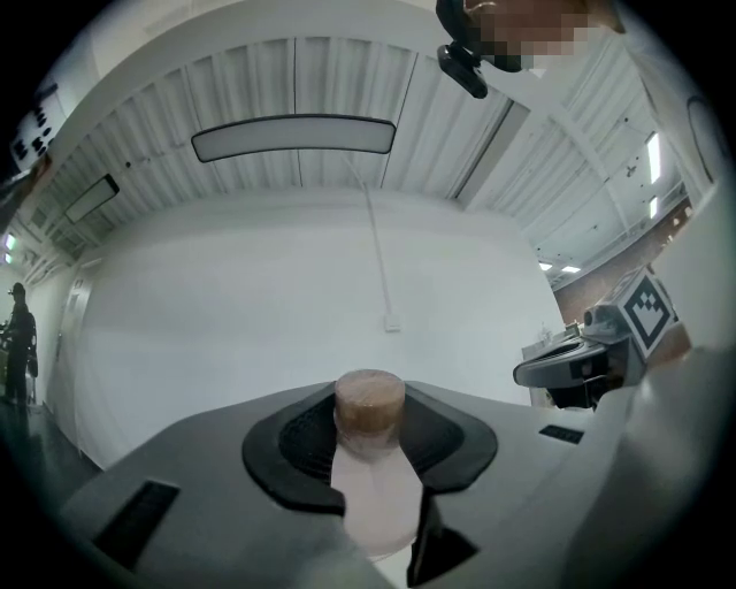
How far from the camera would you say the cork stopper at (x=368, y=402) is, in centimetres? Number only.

7.7

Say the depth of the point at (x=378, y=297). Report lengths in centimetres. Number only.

102.3

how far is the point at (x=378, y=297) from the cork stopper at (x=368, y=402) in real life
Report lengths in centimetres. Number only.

95.0

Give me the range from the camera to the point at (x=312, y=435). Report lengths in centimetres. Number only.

6.7

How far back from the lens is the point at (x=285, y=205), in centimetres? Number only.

123.9

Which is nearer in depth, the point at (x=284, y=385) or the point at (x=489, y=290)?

point at (x=284, y=385)

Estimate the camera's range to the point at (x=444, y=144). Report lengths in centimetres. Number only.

112.3

